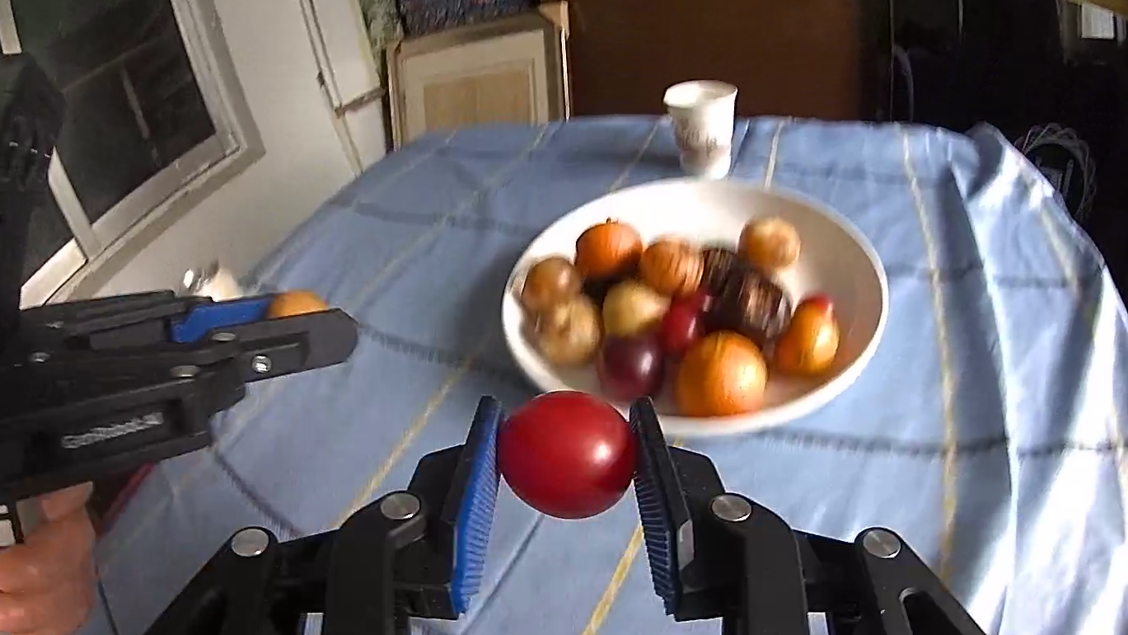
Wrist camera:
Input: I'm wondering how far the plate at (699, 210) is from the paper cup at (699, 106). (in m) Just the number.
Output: 0.116
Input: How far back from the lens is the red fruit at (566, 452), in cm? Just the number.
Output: 10.5
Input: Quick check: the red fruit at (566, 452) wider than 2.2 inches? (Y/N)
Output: N
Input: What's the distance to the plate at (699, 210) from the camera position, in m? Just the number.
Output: 0.417
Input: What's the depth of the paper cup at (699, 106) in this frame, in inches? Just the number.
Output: 18.0
